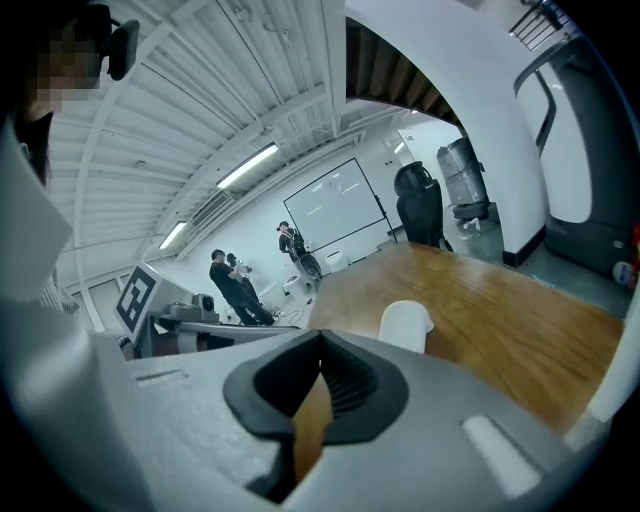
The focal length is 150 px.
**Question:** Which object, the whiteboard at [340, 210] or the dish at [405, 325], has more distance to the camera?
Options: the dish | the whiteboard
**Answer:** the whiteboard

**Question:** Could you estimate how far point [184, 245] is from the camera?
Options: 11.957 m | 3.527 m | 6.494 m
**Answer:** 3.527 m

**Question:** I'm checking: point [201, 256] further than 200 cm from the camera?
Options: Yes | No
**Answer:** Yes

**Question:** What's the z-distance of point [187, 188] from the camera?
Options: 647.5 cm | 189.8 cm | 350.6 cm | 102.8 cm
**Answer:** 189.8 cm

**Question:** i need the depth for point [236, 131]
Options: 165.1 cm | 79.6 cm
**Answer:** 165.1 cm

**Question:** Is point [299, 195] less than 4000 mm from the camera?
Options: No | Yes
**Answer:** Yes

